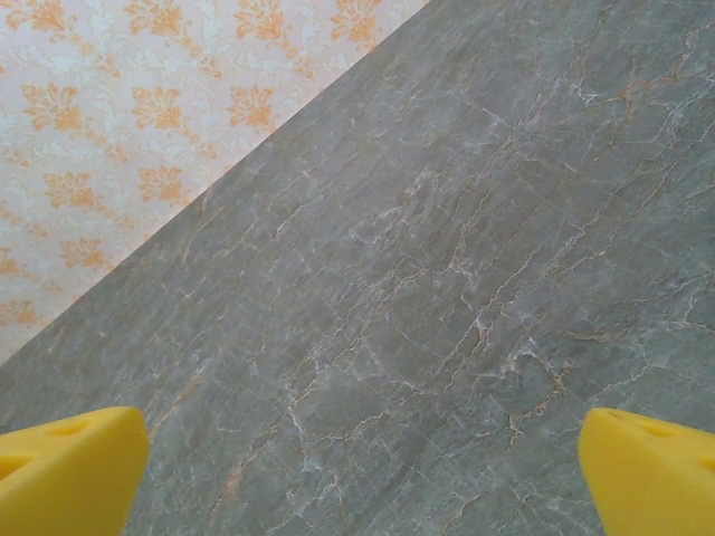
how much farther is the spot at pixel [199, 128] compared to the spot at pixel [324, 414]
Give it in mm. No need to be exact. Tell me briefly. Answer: Depth difference is 196 millimetres.
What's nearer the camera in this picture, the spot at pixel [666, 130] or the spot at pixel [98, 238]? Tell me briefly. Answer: Going with the spot at pixel [666, 130].
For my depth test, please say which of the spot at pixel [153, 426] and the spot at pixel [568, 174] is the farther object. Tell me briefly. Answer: The spot at pixel [153, 426] is further away.
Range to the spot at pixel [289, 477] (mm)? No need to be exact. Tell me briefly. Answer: Looks like 271 millimetres.
